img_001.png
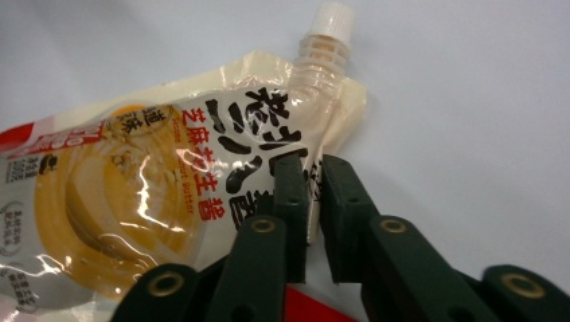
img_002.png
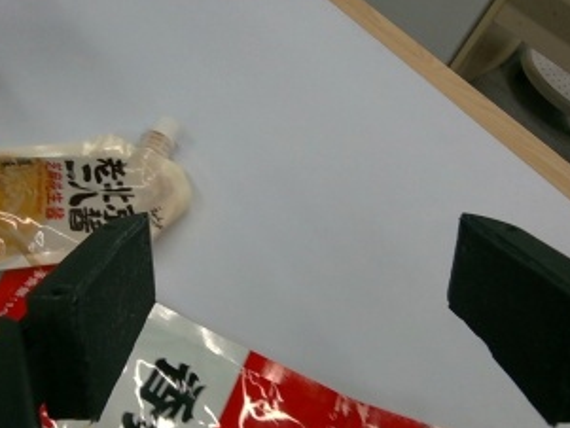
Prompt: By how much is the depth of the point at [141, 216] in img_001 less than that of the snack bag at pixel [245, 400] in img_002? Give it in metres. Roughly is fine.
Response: 0.10

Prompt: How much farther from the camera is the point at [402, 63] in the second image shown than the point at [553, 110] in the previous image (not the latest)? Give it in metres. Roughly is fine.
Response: 0.29

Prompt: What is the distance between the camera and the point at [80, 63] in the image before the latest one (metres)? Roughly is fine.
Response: 0.15

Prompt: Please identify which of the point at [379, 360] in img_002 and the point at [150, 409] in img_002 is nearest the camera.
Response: point at [150, 409] in img_002

